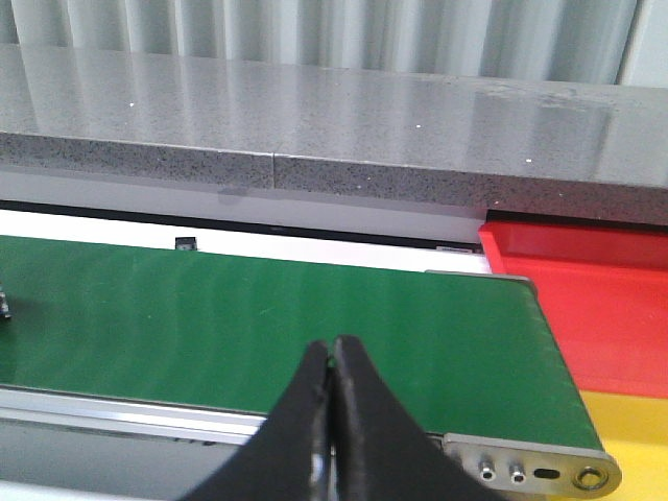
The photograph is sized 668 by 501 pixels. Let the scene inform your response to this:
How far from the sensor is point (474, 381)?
277 mm

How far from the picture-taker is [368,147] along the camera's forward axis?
1.827 ft

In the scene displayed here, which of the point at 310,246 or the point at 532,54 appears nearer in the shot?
the point at 310,246

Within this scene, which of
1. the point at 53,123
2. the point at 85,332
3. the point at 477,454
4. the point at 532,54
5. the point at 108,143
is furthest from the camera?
the point at 532,54

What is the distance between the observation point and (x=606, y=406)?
326 mm

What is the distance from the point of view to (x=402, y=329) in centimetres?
31.4

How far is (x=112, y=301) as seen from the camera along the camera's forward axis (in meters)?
0.33

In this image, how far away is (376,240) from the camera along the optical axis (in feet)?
1.87

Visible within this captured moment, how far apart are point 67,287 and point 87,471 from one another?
11.8 centimetres

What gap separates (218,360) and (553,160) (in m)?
0.42

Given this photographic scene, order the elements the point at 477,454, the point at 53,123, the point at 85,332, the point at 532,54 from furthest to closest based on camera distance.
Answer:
the point at 532,54 → the point at 53,123 → the point at 85,332 → the point at 477,454

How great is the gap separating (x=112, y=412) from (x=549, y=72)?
958 mm

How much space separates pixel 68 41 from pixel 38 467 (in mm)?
977

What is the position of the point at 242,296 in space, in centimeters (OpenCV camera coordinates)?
(-5.8, 3.8, 33.8)

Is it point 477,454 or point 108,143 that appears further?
point 108,143

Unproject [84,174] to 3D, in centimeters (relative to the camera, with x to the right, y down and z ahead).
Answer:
(-27.2, -7.0, 57.2)

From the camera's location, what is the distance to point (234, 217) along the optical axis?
579 mm

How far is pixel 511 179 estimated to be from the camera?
496 mm

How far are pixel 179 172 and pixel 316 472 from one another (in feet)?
1.68

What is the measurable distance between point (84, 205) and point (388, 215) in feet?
1.15

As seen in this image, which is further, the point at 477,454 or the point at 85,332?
the point at 85,332

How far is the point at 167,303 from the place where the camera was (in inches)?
12.92

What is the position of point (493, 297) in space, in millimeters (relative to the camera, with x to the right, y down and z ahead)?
(110, 40, 350)
